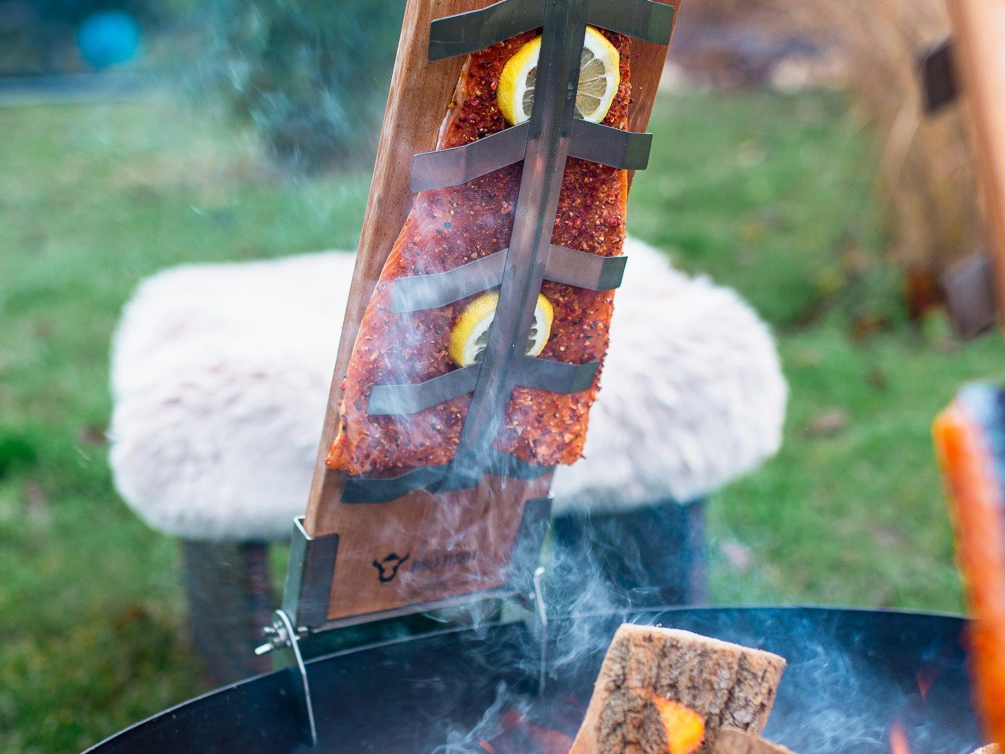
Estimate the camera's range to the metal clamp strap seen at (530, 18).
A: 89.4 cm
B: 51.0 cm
A
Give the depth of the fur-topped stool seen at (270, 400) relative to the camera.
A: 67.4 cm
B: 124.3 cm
B
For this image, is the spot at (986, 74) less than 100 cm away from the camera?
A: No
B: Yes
B
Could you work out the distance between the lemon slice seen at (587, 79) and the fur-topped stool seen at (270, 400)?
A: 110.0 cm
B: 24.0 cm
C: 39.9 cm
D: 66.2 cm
C
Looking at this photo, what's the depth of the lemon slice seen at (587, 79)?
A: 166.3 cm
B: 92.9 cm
B
